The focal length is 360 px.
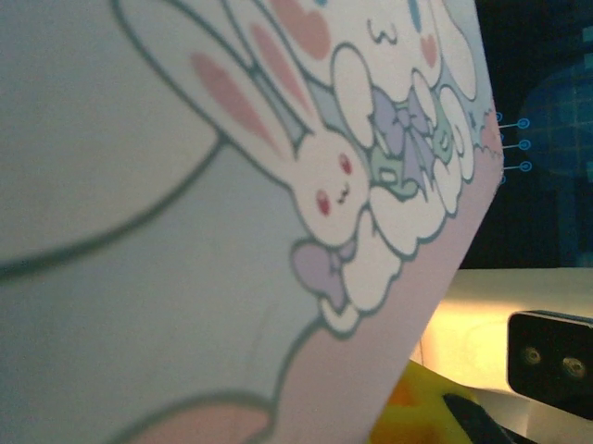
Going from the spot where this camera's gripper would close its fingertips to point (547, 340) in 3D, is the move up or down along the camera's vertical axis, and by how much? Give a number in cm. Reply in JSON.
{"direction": "down", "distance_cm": 2.3}

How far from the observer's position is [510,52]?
633 mm

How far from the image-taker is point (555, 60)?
1.952 ft

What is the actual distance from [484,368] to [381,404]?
429 millimetres

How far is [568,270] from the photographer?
1.385 ft

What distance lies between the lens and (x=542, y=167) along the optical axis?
596 mm

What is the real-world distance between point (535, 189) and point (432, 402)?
66.4 centimetres

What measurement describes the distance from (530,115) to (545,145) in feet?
0.193

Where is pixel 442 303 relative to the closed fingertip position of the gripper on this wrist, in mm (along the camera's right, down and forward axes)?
(175, 63, 336)

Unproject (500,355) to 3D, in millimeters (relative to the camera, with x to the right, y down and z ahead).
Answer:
(228, 148, 397)

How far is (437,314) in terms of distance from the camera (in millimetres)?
428

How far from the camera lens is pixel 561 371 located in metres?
0.167

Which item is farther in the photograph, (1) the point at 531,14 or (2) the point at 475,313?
(1) the point at 531,14

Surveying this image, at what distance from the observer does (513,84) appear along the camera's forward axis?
2.055 feet

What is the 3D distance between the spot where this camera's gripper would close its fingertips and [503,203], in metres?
0.644

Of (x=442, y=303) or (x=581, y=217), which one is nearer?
(x=442, y=303)

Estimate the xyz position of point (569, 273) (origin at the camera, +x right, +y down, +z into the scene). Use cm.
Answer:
(31.6, 5.9, 41.2)

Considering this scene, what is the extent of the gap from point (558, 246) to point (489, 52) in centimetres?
36.2

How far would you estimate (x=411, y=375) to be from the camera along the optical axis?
0.231ft

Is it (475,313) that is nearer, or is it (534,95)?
(475,313)

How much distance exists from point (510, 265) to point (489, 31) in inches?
16.57

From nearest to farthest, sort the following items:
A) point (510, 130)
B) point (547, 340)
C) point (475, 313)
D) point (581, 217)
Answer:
point (547, 340), point (475, 313), point (581, 217), point (510, 130)

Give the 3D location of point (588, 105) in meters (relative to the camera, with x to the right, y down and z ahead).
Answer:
(0.467, -0.183, 0.568)

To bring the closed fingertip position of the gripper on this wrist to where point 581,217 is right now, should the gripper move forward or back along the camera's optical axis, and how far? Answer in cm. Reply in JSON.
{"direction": "forward", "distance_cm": 47.2}

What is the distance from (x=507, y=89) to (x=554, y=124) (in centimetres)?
9.9

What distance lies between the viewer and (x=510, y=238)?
2.006 feet

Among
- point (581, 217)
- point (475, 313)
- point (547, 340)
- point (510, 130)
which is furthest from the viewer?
point (510, 130)
